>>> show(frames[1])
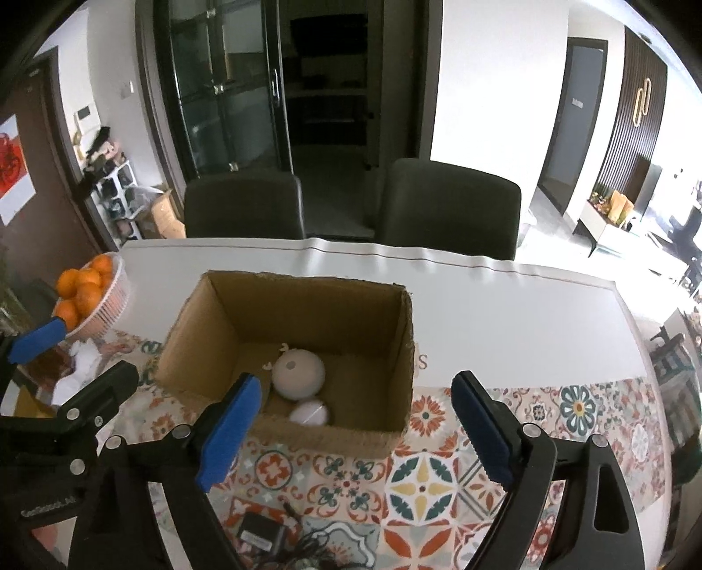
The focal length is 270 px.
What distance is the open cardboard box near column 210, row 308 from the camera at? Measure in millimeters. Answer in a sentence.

The open cardboard box near column 210, row 308 appears at a camera distance of 300 millimeters.

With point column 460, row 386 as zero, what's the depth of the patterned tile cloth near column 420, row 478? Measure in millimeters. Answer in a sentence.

Relative to point column 460, row 386, the patterned tile cloth near column 420, row 478 is further back by 169 millimeters.

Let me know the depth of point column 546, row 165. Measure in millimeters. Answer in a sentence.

The depth of point column 546, row 165 is 2502 millimeters.

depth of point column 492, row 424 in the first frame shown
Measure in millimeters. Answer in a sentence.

Point column 492, row 424 in the first frame shown is at a depth of 75 millimeters.

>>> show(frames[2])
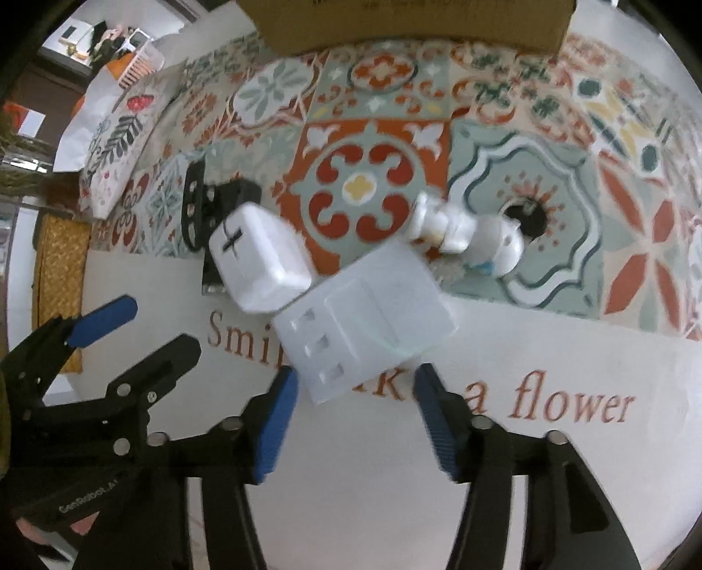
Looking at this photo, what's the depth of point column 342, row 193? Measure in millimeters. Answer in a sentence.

Point column 342, row 193 sits 139 millimeters from the camera.

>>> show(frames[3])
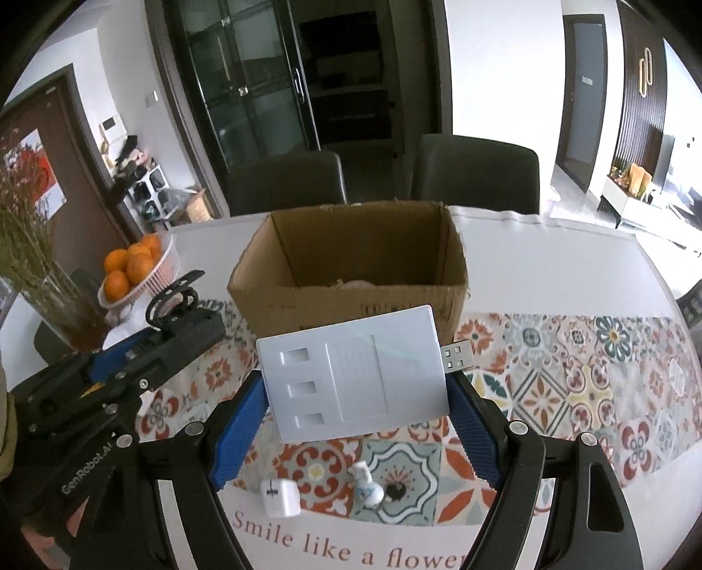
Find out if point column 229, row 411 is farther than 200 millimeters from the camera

no

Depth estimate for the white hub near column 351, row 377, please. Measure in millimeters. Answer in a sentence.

The camera is separated from the white hub near column 351, row 377 by 104 millimeters.

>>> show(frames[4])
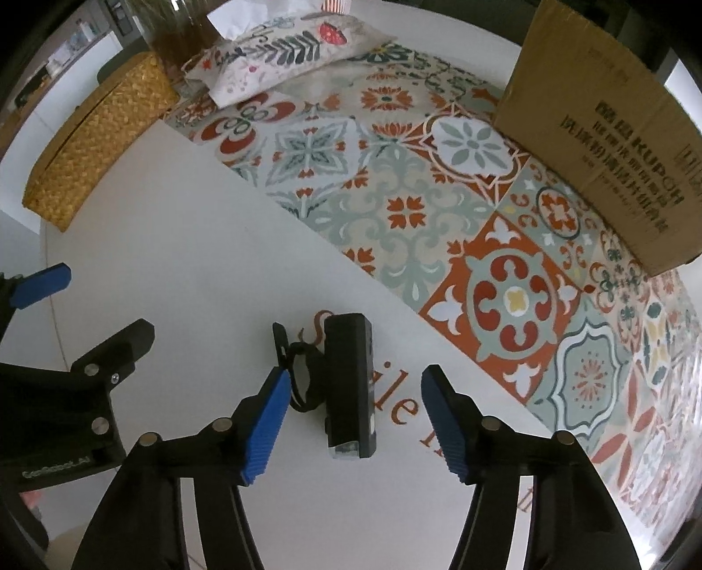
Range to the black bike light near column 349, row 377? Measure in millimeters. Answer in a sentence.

The camera is separated from the black bike light near column 349, row 377 by 120 millimeters.

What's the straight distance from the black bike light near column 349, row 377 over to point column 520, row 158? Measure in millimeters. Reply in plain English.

Straight-line distance, the black bike light near column 349, row 377 to point column 520, row 158: 228 millimeters.

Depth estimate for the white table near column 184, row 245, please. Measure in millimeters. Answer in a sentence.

The distance from the camera to the white table near column 184, row 245 is 172 millimeters.

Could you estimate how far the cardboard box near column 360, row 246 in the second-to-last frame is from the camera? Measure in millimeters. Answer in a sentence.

The cardboard box near column 360, row 246 in the second-to-last frame has a depth from the camera of 368 millimeters.

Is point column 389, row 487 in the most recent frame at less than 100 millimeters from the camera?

no

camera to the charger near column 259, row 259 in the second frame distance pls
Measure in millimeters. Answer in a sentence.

Seen from the camera, the charger near column 259, row 259 in the second frame lies at a depth of 100 millimeters.

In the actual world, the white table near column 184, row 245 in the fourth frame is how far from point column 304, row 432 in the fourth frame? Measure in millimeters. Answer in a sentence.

Measured in 3D, the distance from the white table near column 184, row 245 in the fourth frame to point column 304, row 432 in the fourth frame is 157 millimeters.

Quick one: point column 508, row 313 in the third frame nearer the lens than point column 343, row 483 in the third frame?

no

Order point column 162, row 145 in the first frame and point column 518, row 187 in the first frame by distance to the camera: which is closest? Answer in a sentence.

The nearer to the camera, of point column 162, row 145 in the first frame and point column 518, row 187 in the first frame, is point column 518, row 187 in the first frame.

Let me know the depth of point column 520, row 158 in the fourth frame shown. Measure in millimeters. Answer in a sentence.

By my estimate, point column 520, row 158 in the fourth frame shown is 181 millimeters from the camera.

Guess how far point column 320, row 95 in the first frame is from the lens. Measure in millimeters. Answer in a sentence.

In camera coordinates, point column 320, row 95 in the first frame has a depth of 2286 millimeters.

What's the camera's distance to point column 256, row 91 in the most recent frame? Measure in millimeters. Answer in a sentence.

Point column 256, row 91 in the most recent frame is at a depth of 194 millimeters.

